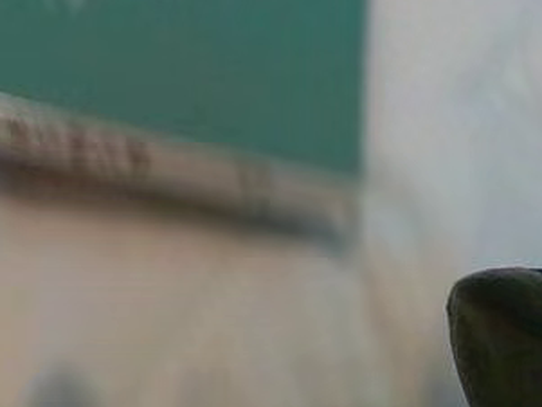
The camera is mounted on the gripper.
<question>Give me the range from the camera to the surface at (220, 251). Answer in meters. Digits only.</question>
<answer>0.150</answer>
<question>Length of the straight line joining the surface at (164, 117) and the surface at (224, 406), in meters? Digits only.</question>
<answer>0.059</answer>
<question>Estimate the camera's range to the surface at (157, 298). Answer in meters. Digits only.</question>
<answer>0.147</answer>
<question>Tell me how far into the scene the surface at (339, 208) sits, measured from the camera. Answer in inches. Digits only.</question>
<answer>6.0</answer>
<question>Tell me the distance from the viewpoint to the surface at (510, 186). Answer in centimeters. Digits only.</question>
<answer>15.6</answer>
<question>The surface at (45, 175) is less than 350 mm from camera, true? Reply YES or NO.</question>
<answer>YES</answer>
